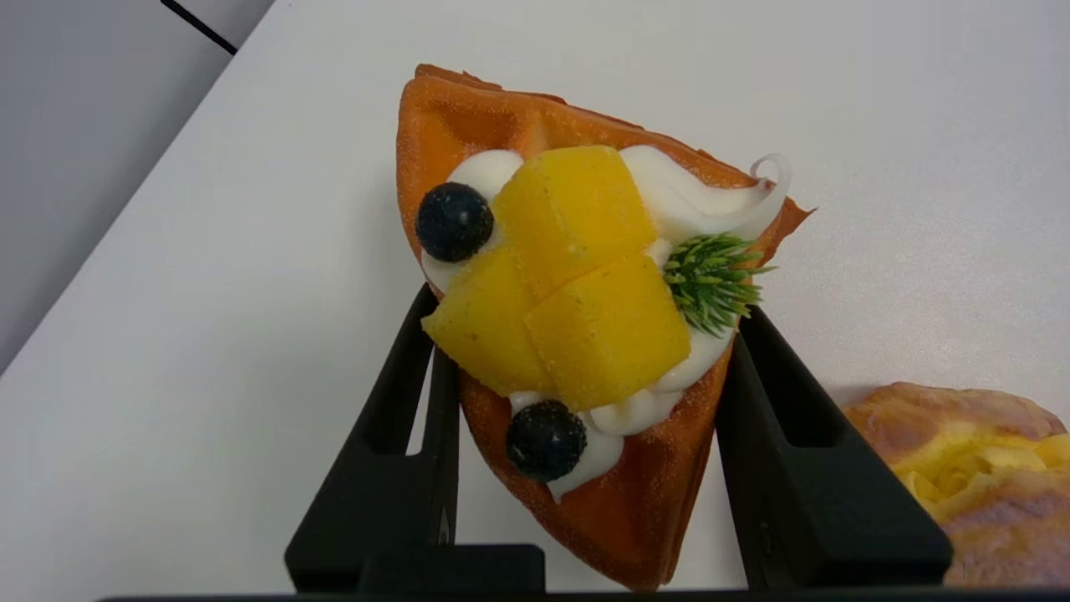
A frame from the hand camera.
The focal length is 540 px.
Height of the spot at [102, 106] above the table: 0.024 meters
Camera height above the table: 0.175 meters
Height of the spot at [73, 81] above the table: 0.036 meters
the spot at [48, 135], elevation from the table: 0.032 meters
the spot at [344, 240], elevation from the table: 0.000 meters
